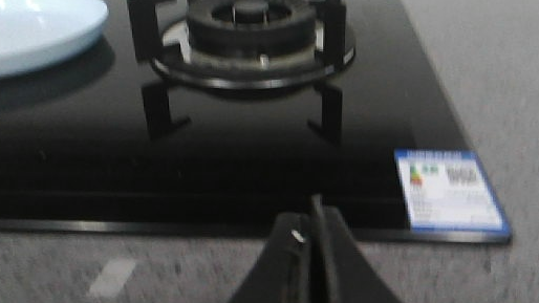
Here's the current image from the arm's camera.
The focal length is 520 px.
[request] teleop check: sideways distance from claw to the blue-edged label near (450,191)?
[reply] 0.074 m to the right.
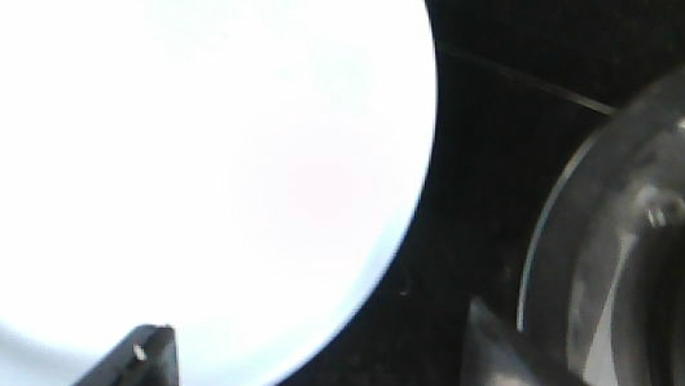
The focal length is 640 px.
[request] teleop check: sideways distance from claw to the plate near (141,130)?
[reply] 0.056 m to the left.
